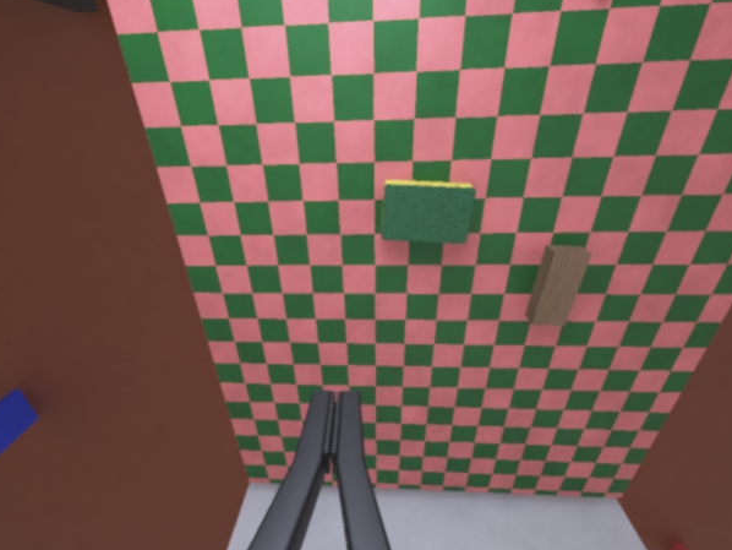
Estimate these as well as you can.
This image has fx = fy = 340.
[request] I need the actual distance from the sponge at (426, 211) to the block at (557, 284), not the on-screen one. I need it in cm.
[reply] 19.7 centimeters
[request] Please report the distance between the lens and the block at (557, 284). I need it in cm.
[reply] 43.1 centimeters
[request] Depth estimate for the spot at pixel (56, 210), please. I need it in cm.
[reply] 127.1 centimeters
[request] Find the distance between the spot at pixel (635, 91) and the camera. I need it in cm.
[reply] 35.3 centimeters
